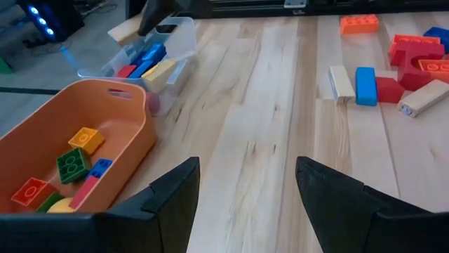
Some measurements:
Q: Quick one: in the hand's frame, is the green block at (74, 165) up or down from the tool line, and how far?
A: Shift 9.3 cm down.
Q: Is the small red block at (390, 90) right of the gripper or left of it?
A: My answer: right.
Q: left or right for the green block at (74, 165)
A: I'd say left.
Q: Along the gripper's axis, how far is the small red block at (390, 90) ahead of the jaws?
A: I'd say 22.6 cm.
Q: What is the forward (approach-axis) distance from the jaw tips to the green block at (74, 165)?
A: Still 16.7 cm.
